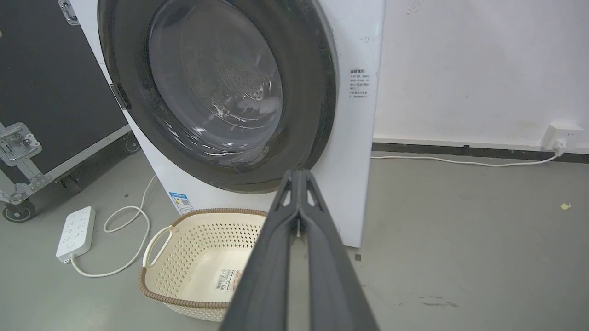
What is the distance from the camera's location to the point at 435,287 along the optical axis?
53.7 centimetres

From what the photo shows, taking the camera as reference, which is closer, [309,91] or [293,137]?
[309,91]

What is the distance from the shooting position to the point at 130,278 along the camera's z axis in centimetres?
64.6

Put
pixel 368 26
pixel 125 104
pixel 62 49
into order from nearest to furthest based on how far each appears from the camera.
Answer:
pixel 368 26 < pixel 125 104 < pixel 62 49

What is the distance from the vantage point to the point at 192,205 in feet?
2.386

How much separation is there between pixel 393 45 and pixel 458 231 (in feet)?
2.104

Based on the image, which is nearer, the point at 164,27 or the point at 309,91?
the point at 309,91

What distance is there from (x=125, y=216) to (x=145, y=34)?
741mm

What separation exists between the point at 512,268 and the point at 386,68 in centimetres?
71.5

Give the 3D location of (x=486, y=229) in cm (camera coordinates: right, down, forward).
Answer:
(57.2, 19.7, 64.3)

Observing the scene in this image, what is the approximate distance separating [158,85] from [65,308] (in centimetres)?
67.8

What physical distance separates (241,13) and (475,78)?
0.825 metres

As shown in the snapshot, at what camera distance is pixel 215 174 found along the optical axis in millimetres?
534

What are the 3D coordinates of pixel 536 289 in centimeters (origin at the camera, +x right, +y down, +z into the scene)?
(57.8, 29.9, 49.1)

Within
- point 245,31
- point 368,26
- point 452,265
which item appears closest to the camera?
point 368,26

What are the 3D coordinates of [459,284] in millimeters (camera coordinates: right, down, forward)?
(409, 299, 533)

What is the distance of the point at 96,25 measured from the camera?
44.4 centimetres

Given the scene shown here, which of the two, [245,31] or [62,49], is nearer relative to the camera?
[245,31]

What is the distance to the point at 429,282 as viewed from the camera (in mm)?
549

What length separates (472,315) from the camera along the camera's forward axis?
477 mm

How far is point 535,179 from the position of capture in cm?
76.7

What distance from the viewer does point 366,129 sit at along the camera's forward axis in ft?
1.335

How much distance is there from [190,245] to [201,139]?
31.6 cm
